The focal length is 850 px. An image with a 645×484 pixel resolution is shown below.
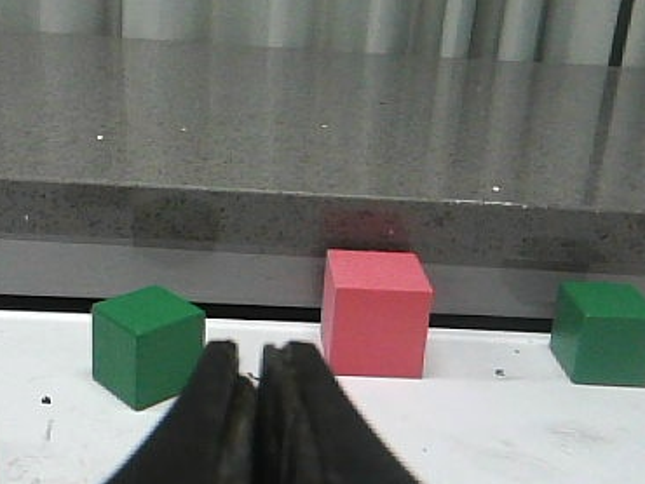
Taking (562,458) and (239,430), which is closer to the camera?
(239,430)

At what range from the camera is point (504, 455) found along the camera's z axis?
474 millimetres

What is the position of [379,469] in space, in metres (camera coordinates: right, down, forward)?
(0.005, 0.021, 0.083)

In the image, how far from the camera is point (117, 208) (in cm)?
56.0

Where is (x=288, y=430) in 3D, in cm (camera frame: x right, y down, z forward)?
(-0.4, 2.1, 9.5)

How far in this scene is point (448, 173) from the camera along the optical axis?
2.071 feet

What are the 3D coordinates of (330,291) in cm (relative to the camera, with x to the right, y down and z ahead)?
(0.5, 3.1, 53.9)

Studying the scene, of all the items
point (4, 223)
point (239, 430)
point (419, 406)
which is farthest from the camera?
point (4, 223)

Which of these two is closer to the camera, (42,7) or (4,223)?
(4,223)

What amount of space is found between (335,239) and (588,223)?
16.8 cm

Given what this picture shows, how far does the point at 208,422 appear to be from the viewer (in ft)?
0.298

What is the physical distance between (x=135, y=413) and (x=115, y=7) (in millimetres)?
824

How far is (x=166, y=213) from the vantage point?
1.850 ft

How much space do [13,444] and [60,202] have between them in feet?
0.575

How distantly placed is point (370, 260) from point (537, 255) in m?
0.121

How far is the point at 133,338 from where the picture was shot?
0.462 meters

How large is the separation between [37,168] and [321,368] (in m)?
0.504

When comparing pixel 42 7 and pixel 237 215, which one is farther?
pixel 42 7

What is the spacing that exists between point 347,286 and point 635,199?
0.747 ft

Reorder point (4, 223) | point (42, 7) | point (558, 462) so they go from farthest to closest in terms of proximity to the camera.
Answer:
point (42, 7)
point (4, 223)
point (558, 462)

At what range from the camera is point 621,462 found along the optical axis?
1.571ft

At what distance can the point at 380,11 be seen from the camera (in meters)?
1.143

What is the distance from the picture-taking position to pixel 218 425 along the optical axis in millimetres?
90
